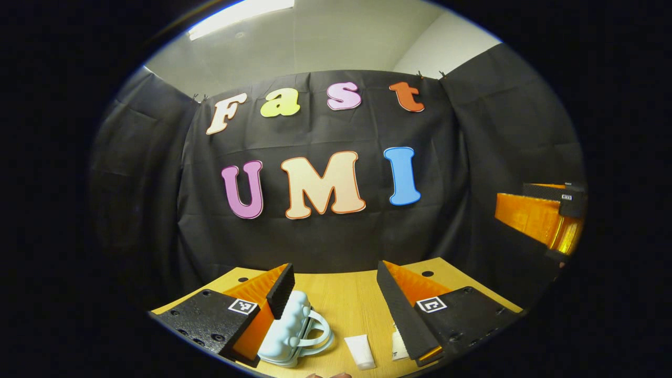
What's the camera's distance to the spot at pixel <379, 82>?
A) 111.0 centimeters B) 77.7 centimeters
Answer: B) 77.7 centimeters
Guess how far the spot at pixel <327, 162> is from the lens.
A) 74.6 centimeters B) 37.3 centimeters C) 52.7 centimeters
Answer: A) 74.6 centimeters
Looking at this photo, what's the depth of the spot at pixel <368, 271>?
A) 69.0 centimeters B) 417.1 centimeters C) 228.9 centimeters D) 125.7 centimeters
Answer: A) 69.0 centimeters
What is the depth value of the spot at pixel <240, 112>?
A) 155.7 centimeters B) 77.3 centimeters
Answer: B) 77.3 centimeters
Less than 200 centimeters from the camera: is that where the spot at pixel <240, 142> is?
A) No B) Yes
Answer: B) Yes
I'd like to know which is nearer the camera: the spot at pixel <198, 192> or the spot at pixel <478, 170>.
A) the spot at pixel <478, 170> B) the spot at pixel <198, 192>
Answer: A) the spot at pixel <478, 170>
